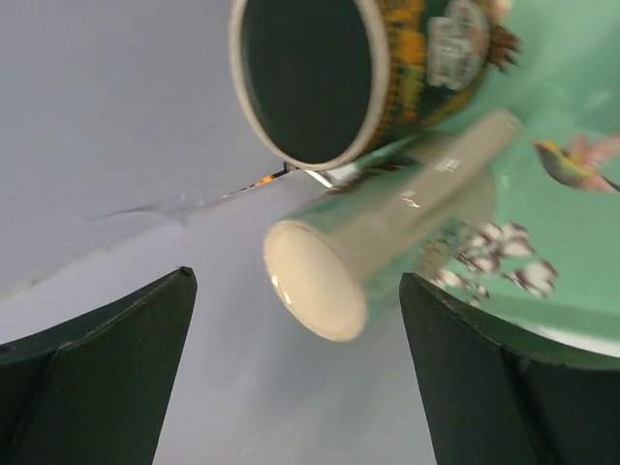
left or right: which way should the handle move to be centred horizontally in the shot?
Left
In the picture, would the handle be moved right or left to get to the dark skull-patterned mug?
Left
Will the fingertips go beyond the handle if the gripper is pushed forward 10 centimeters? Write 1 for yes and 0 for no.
1
